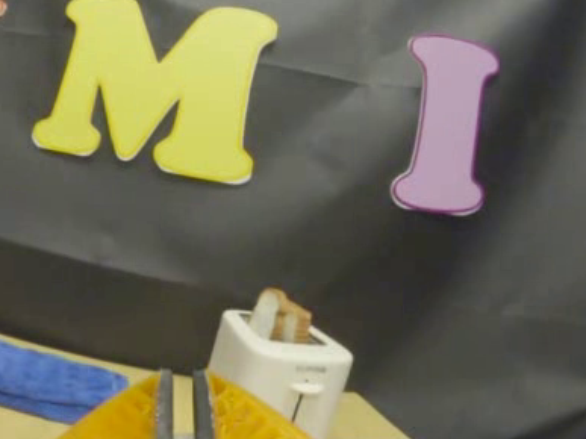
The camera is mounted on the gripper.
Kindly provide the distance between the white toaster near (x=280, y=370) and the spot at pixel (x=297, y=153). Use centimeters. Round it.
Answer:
Approximately 37 centimeters
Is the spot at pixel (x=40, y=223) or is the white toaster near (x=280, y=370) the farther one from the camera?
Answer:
The spot at pixel (x=40, y=223)
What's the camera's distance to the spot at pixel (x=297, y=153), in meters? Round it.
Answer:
Approximately 0.71 meters
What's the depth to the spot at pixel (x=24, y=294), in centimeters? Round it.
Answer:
Approximately 67 centimeters
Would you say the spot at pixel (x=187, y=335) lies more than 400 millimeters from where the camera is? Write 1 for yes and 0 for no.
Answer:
1
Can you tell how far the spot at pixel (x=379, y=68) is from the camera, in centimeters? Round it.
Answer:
Approximately 71 centimeters
